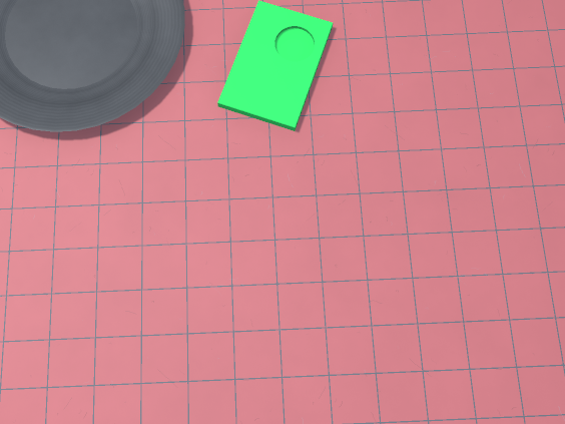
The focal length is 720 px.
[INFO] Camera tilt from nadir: 16°
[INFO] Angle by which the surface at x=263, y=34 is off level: 0°
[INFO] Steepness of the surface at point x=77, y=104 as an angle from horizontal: 12°
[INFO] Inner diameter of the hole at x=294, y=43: 1.4 inches
